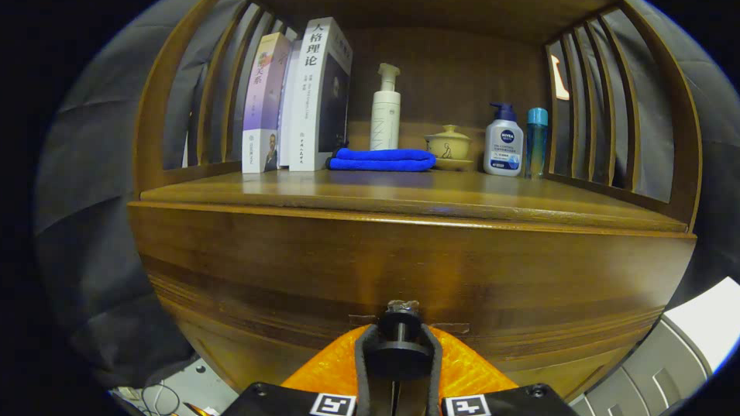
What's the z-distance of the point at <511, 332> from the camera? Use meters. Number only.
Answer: 0.132
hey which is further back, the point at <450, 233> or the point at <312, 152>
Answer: point at <312, 152>
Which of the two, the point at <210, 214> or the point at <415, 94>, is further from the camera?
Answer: point at <415, 94>
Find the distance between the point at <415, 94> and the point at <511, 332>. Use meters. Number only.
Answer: 0.469
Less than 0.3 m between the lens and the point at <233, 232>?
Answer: Yes
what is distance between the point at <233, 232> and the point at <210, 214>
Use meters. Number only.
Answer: 0.024
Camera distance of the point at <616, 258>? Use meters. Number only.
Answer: 0.104
